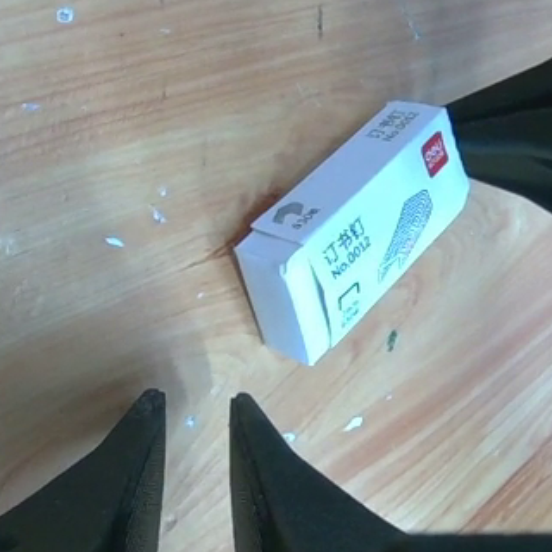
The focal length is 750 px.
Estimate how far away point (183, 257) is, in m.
0.152
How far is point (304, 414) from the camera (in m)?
0.188
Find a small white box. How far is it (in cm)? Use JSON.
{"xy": [328, 247], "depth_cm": 15.2}
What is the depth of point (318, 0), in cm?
16.2
